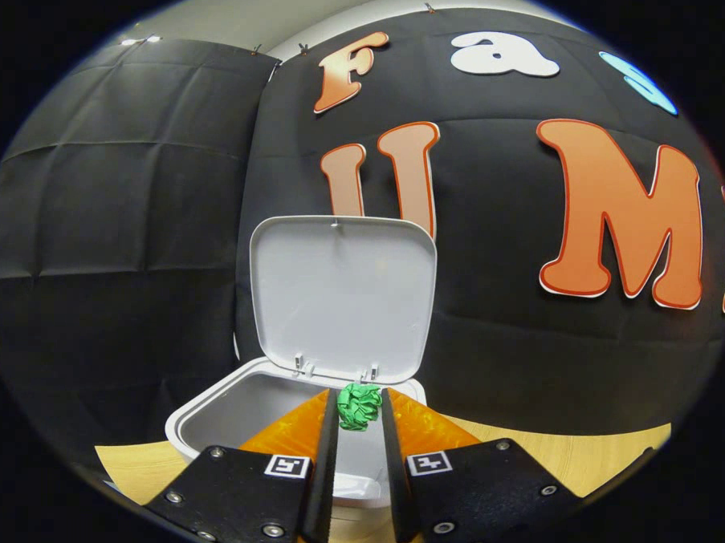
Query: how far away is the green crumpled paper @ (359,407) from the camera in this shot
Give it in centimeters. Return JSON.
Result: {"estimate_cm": 12.9}
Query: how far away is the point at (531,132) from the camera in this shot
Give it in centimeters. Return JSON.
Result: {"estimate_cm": 29.9}
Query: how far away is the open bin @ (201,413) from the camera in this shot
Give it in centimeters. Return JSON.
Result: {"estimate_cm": 17.3}
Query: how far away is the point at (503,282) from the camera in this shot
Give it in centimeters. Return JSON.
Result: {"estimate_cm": 38.0}
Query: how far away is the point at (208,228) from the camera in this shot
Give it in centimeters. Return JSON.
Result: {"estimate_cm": 61.5}
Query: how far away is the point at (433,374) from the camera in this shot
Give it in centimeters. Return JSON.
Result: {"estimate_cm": 48.7}
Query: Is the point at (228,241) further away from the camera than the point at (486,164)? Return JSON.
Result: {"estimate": true}
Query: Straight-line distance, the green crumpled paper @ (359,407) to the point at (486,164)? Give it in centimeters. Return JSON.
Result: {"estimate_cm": 43.0}
